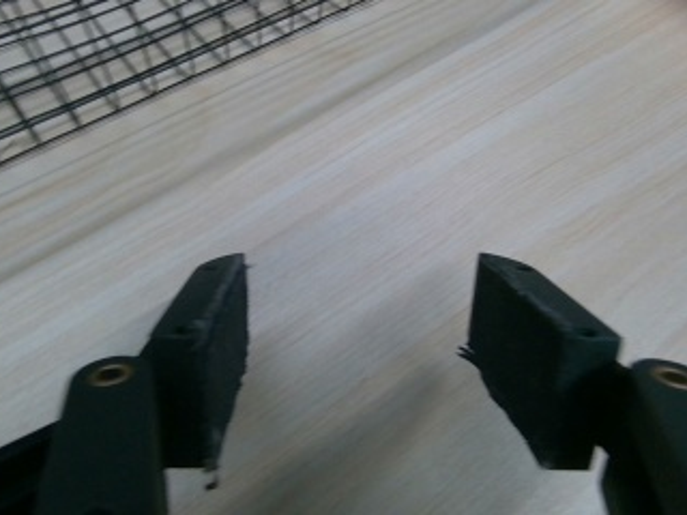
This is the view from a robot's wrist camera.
**For this photo, is the spot at (539, 440) or the spot at (447, 342) closer to the camera?**
The spot at (539, 440)

**For this photo, is the spot at (3, 202) or the spot at (265, 453) closer to the camera?**
The spot at (265, 453)

**How far off is the spot at (683, 359) from whoever took this picture?**
5.1 inches

